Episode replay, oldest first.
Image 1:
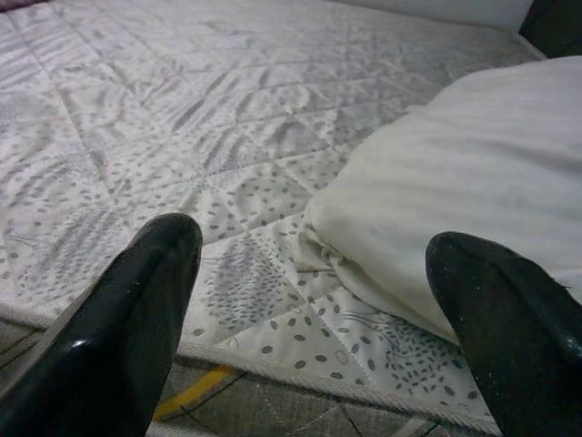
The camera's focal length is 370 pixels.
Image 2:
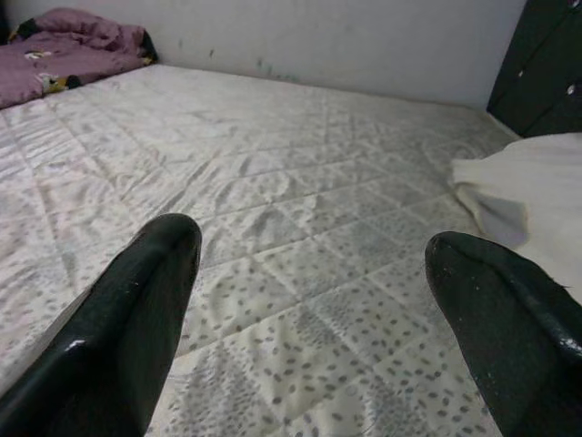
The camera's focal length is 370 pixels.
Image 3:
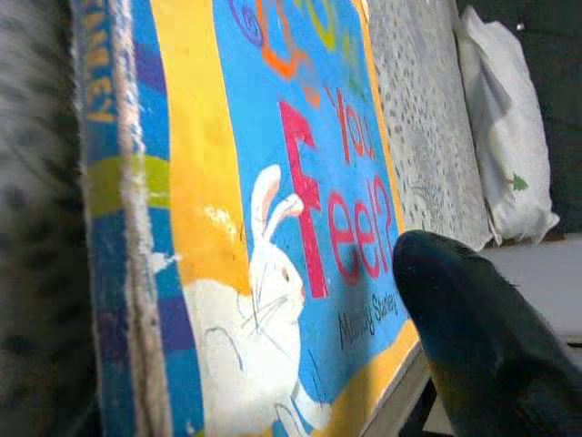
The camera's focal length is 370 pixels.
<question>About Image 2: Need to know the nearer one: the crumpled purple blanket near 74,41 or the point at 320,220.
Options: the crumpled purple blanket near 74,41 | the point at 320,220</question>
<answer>the point at 320,220</answer>
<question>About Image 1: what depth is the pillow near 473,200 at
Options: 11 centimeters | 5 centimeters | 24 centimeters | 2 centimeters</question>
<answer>24 centimeters</answer>
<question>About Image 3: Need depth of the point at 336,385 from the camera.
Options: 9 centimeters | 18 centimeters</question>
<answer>9 centimeters</answer>
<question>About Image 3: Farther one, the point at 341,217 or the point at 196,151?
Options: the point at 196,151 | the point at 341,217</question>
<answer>the point at 341,217</answer>
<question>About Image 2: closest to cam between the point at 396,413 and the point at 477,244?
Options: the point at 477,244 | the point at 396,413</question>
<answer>the point at 477,244</answer>
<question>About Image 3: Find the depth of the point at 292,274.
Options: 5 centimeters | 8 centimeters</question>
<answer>8 centimeters</answer>
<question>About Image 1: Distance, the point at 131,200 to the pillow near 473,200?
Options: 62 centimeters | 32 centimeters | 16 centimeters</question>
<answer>32 centimeters</answer>
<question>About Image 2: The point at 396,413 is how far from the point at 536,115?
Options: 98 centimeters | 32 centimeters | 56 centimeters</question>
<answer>98 centimeters</answer>
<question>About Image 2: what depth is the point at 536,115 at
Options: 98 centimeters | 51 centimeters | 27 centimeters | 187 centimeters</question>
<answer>98 centimeters</answer>
